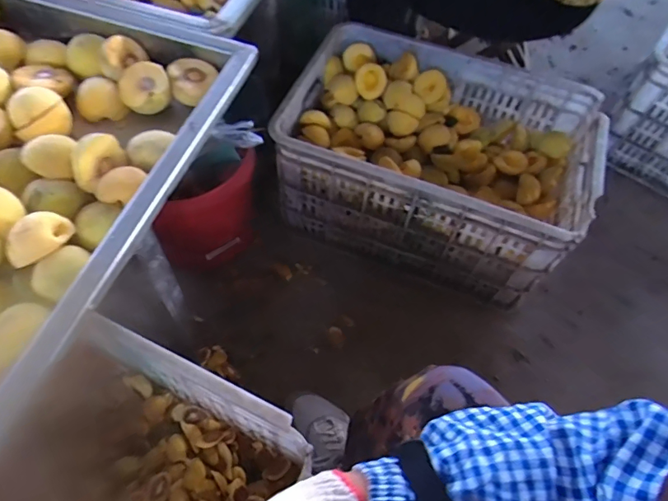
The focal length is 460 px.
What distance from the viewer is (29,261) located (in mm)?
421

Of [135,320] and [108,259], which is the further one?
[135,320]

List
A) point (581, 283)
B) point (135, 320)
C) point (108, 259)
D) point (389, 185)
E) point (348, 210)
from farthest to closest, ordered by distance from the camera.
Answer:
point (581, 283) > point (348, 210) > point (389, 185) > point (135, 320) > point (108, 259)

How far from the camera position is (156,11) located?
60.1cm

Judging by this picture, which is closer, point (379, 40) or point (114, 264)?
point (114, 264)

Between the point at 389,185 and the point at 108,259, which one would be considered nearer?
the point at 108,259

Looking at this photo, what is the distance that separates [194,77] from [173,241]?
1.176 ft

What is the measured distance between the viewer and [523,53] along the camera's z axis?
132.0 cm

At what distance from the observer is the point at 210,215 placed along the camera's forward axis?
84.2cm

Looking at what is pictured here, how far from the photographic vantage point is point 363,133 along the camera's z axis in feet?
2.815

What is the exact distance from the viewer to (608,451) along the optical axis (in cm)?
28.4

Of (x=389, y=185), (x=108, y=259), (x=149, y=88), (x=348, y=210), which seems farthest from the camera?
(x=348, y=210)

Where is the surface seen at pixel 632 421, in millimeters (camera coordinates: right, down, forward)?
(191, 109, 293)

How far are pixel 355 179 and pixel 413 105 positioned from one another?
0.216 m

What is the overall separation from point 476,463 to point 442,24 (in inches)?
48.05

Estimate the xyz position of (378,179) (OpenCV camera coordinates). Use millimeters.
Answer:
(72, -115, 739)

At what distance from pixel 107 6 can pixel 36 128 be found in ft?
0.678

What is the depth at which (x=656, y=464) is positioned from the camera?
0.874 feet

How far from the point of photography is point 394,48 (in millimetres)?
896

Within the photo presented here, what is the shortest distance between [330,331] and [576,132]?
2.054 feet

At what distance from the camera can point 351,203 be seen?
83.1 centimetres

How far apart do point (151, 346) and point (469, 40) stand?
105.3 cm

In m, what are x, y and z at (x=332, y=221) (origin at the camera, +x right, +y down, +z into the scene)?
(-0.003, -0.057, 0.894)
